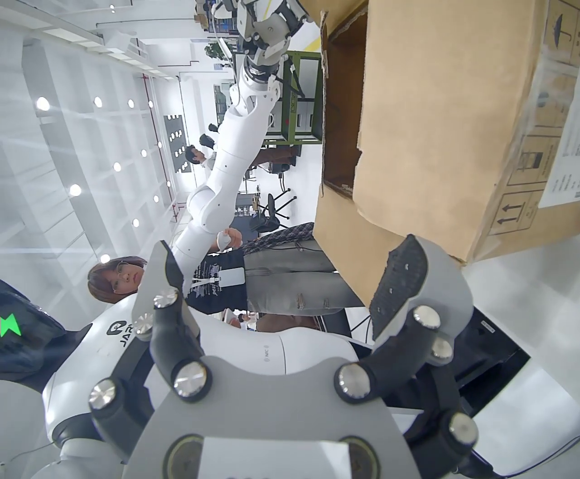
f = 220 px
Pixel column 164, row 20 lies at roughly 3985 mm from the camera.
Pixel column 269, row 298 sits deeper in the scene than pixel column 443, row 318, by 870 mm.
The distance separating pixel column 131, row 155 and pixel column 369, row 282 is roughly 6428 mm.
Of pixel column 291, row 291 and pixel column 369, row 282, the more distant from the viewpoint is pixel column 291, row 291.
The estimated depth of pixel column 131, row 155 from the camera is 5149 mm.
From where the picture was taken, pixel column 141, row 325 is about 79 mm away.
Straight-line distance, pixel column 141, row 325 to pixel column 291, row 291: 896 mm.
